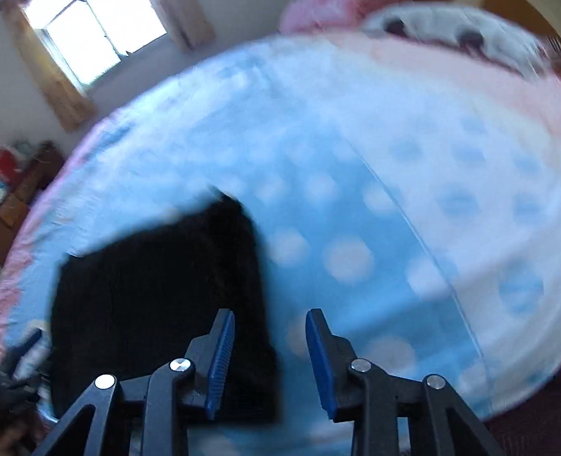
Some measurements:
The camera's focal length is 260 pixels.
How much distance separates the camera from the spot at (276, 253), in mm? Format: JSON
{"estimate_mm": 212}
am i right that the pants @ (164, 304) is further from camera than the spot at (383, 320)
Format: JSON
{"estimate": true}
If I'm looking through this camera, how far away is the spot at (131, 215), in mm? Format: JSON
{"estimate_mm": 347}
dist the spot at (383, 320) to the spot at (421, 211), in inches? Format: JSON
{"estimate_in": 3.3}
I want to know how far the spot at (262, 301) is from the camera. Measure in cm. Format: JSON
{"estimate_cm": 18.6}
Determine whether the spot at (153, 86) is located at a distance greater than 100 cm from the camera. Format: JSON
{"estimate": true}
